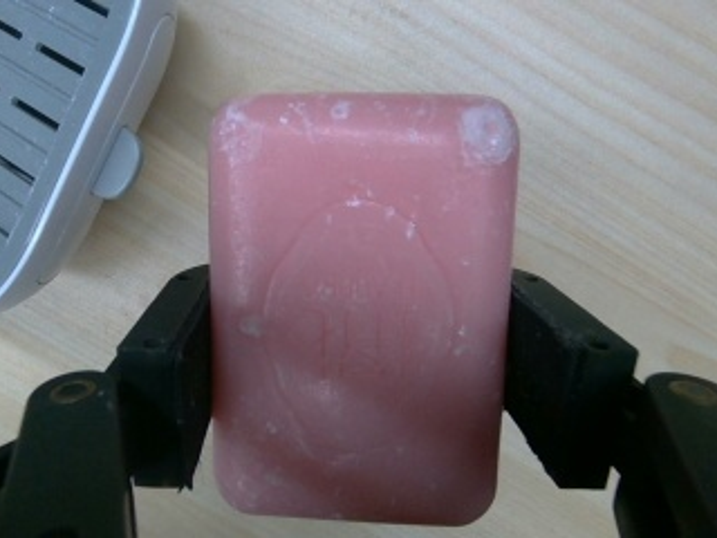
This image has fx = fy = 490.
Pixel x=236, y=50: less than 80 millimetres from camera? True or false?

False.

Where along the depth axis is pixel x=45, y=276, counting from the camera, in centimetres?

12.7 centimetres.

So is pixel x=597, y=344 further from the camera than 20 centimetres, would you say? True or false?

False.

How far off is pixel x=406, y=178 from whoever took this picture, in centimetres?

7.7 centimetres.

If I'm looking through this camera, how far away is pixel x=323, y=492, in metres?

0.086 metres.

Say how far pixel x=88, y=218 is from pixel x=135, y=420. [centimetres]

8.5 centimetres.

